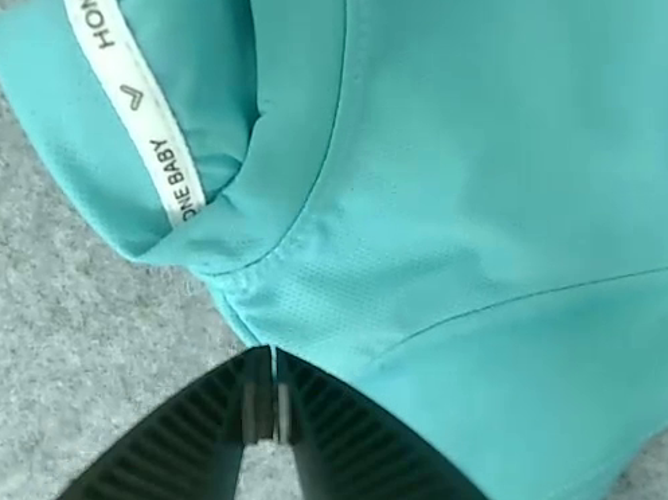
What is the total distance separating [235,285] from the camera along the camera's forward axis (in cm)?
14.8

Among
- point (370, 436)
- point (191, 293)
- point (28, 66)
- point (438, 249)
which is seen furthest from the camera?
point (191, 293)

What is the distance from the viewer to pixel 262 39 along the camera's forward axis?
0.129 m

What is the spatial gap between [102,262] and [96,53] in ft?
0.208

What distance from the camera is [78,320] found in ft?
0.564

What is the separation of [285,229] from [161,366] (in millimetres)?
68

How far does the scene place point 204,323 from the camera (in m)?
0.175

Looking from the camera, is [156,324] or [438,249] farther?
[156,324]

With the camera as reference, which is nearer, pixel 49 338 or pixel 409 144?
pixel 409 144

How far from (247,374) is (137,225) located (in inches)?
1.74

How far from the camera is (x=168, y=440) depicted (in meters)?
0.099

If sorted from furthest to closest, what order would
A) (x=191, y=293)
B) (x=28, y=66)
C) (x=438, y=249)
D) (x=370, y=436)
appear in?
(x=191, y=293) > (x=438, y=249) > (x=28, y=66) > (x=370, y=436)

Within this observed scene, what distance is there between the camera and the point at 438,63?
0.449 ft

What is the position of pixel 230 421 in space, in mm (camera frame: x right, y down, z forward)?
(-18, 31, 107)

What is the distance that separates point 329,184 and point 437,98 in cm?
3.1

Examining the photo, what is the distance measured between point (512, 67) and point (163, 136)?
0.079m

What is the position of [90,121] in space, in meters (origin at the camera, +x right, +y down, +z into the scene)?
(-0.052, -0.027, 0.127)

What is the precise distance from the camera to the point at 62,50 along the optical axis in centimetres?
12.3

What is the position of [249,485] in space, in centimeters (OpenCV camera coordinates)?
(-2.8, 7.8, 20.0)

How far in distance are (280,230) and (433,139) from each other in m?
0.041

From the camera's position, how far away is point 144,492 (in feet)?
0.287

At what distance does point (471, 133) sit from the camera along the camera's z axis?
0.465 ft
